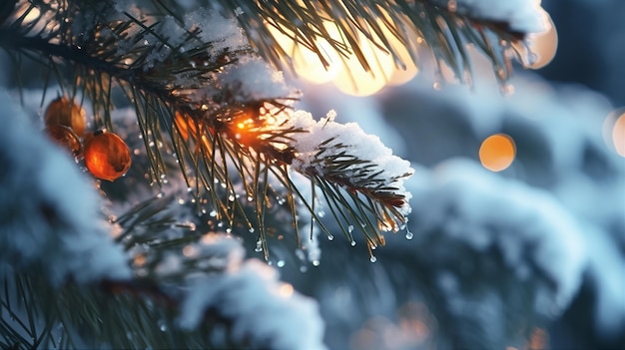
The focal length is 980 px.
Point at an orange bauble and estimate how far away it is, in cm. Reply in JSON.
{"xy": [106, 156], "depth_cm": 47.1}
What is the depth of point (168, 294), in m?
0.484
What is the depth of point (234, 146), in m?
0.466
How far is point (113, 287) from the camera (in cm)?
47.1
